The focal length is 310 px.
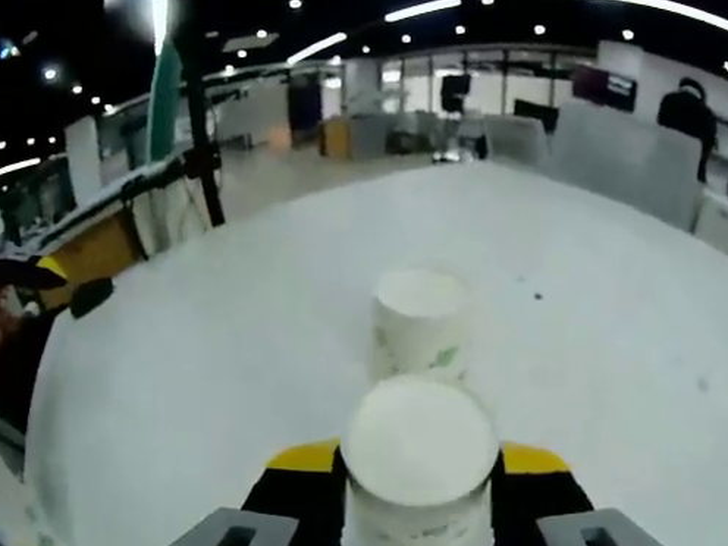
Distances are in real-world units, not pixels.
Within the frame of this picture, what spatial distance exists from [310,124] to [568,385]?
5819mm

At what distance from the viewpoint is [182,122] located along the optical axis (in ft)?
13.374

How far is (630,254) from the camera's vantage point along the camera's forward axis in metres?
0.355

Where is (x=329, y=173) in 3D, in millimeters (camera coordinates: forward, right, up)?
(4181, -505, 1374)

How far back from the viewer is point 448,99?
3.930m

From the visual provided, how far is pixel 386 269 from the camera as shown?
35.3cm

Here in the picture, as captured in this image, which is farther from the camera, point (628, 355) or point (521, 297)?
point (521, 297)

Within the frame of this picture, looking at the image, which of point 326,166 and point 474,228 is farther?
point 326,166

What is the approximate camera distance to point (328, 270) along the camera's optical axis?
1.182 feet

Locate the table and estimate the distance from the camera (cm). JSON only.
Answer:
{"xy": [636, 375], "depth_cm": 17.5}

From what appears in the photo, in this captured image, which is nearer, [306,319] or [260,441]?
[260,441]

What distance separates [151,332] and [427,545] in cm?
33.8

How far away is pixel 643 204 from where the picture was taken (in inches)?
21.71

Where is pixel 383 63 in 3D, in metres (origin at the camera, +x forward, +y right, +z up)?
(4.808, 0.190, 3.863)

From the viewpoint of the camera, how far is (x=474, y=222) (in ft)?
1.512

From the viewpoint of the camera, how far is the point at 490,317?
262 millimetres

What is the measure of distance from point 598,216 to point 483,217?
28.1cm

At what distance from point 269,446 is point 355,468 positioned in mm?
122
